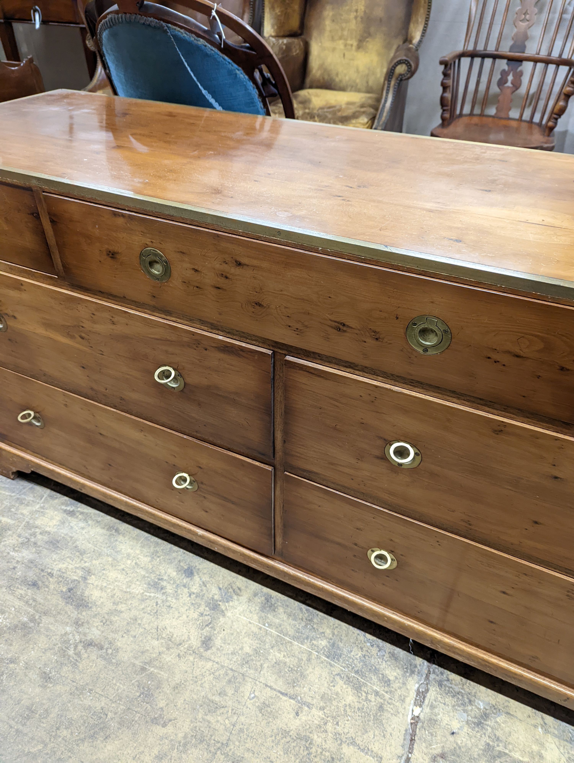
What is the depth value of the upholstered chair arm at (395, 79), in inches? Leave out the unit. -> 105.7
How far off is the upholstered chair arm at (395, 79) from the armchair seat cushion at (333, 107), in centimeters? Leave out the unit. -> 29.4
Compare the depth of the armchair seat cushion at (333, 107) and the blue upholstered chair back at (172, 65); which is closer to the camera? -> blue upholstered chair back
